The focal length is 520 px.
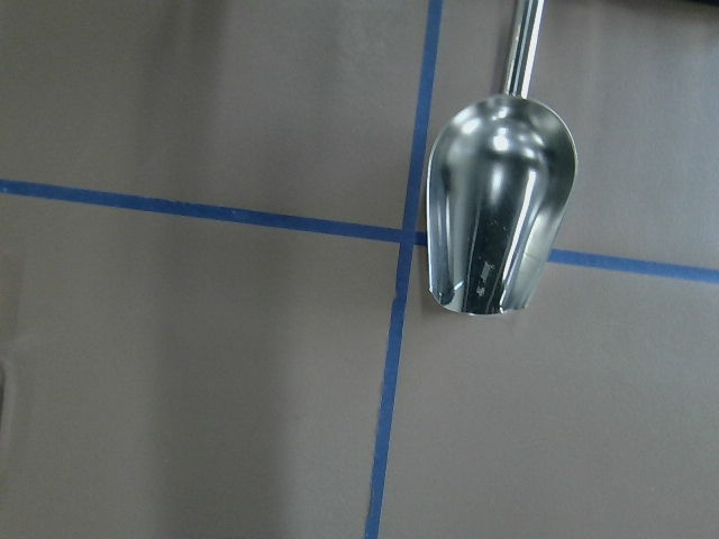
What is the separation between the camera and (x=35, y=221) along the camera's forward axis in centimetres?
36.6

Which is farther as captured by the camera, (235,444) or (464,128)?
(235,444)

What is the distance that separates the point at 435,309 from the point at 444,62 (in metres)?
0.180

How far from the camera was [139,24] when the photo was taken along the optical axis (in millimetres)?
371

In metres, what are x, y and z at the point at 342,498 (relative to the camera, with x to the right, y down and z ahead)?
(-0.013, 0.165, 0.371)

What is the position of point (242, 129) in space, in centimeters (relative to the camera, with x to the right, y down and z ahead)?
(-8.5, -9.9, 37.2)

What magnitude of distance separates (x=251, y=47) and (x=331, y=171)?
10.6 centimetres

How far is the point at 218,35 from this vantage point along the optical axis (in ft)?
1.222

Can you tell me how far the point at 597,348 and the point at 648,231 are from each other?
0.094 metres

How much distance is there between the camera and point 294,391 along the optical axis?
371 mm

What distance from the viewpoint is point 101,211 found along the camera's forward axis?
1.207 feet

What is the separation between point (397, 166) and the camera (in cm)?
37.6

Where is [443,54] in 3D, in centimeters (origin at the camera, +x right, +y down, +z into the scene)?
(6.0, -15.5, 37.8)

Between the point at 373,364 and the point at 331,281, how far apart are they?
0.219 feet

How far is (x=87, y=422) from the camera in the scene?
0.365 meters

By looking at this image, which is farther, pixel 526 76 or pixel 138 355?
pixel 138 355

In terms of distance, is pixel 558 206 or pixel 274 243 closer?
pixel 558 206

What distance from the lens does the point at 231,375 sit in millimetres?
369

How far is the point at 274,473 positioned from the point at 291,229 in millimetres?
174

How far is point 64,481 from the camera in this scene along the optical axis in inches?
14.35

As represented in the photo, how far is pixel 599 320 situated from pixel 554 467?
0.112m
